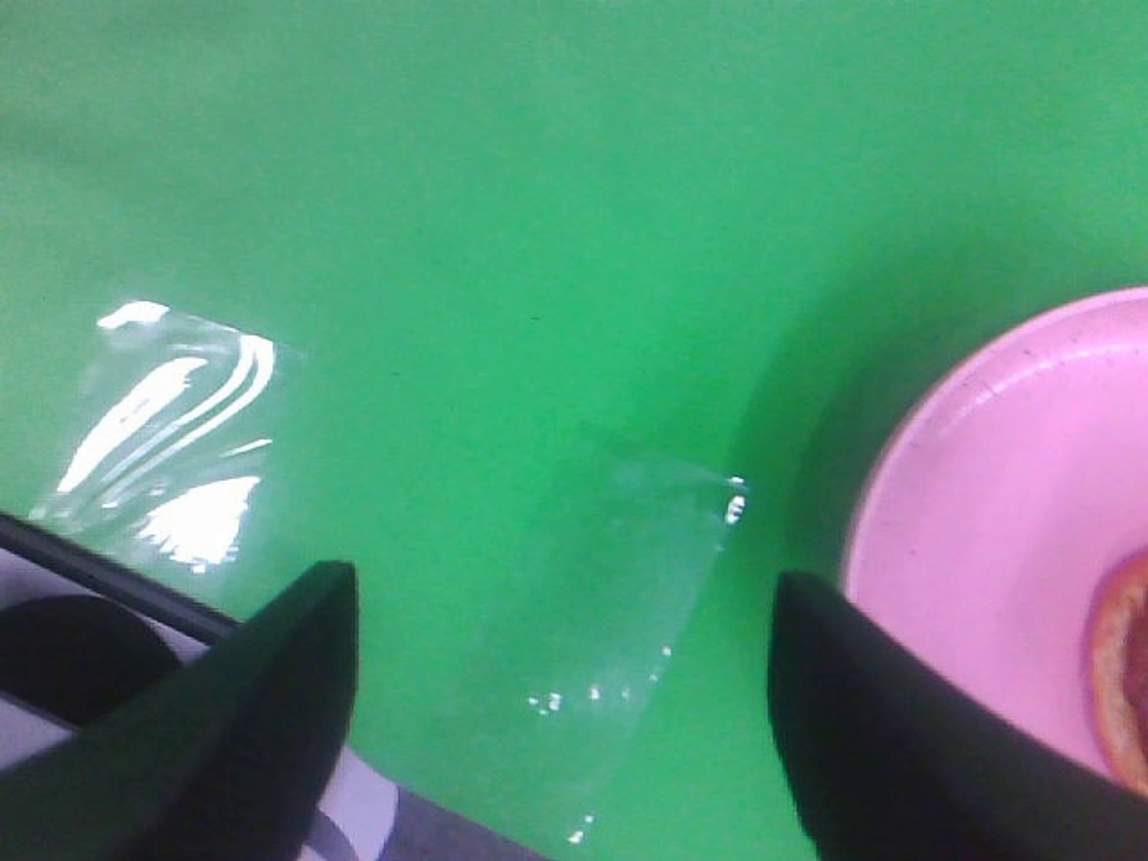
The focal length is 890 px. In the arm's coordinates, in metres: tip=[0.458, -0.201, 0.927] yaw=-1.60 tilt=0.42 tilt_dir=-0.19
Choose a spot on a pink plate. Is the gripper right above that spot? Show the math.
Pink plate: at (1005, 540)
Where the gripper would land: (526, 525)
Gap right in the picture ≈ 0.148 m
Gap up in the picture ≈ -0.004 m
Picture right, in the arm's axes = (cos(yaw), sin(yaw)) = (cos(-1.60), sin(-1.60)) = (-0.029, -1.000)
Picture up, in the arm's axes = (-sin(yaw), cos(yaw)) = (1.000, -0.029)
Move = gap right * picture right + gap up * picture up = 0.148 * (-0.029, -1.000) + (-0.004) * (1.000, -0.029) = (-0.008, -0.148) m
Target = tip + move = (0.458, -0.201) + (-0.008, -0.148) = (0.450, -0.349) m
Length of the move = sqrt((-0.008)^2 + (-0.148)^2) = 0.148 m
Lined up (within 0.02 m)? 0.148 >= 0.02, so no
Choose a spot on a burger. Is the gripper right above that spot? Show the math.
Burger: at (1125, 669)
Where the gripper would land: (526, 525)
Gap right in the picture ≈ 0.188 m
Gap up in the picture ≈ -0.045 m
Picture right, in the arm's axes = (cos(yaw), sin(yaw)) = (cos(-1.60), sin(-1.60)) = (-0.029, -1.000)
Picture up, in the arm's axes = (-sin(yaw), cos(yaw)) = (1.000, -0.029)
Move = gap right * picture right + gap up * picture up = 0.188 * (-0.029, -1.000) + (-0.045) * (1.000, -0.029) = (-0.050, -0.187) m
Target = tip + move = (0.458, -0.201) + (-0.050, -0.187) = (0.408, -0.388) m
Length of the move = sqrt((-0.050)^2 + (-0.187)^2) = 0.194 m
Lined up (within 0.02 m)? 0.194 >= 0.02, so no
